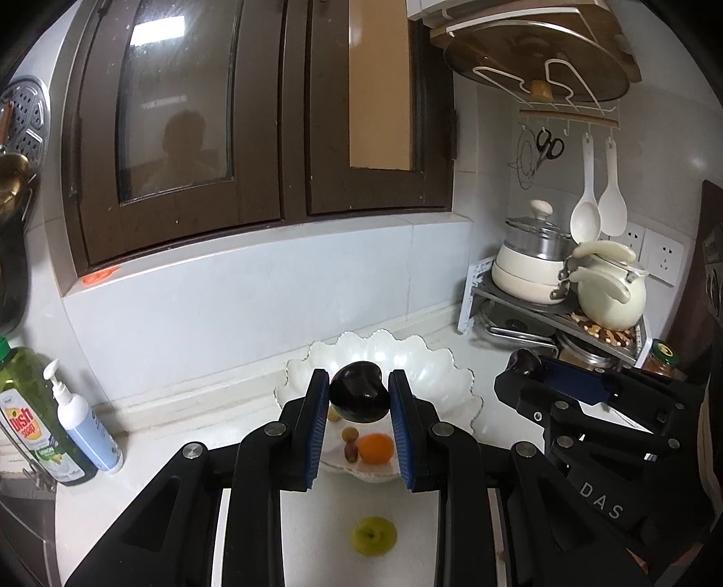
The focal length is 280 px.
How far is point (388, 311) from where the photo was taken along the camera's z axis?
541 millimetres

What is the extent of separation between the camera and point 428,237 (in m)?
0.519

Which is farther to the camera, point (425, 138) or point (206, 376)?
point (425, 138)

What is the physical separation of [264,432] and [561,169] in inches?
24.58

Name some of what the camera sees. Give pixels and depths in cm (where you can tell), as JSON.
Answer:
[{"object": "white scalloped bowl", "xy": [406, 357], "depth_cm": 47.3}, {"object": "glass lid", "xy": [538, 225]}, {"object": "yellow-green apple", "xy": [374, 535], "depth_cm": 20.6}, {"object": "pale kettle", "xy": [609, 293]}, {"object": "dark-framed window", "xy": [253, 126]}, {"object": "desk", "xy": [225, 433], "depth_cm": 35.8}]

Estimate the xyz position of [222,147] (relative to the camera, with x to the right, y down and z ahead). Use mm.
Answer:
(-206, -241, 332)

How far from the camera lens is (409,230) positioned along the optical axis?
0.486 m

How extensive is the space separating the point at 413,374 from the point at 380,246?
0.739 ft

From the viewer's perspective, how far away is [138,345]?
12.07 inches

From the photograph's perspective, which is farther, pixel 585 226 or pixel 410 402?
pixel 585 226

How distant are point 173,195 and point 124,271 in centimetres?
13.1

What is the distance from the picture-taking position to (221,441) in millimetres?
344

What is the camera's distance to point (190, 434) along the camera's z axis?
345 millimetres

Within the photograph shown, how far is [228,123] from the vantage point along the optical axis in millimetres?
319

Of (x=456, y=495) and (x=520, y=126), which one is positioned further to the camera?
(x=520, y=126)

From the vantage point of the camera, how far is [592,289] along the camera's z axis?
370 mm

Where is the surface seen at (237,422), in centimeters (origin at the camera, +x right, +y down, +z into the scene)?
(-19.1, 18.2, 38.1)

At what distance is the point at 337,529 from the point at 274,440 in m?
0.273
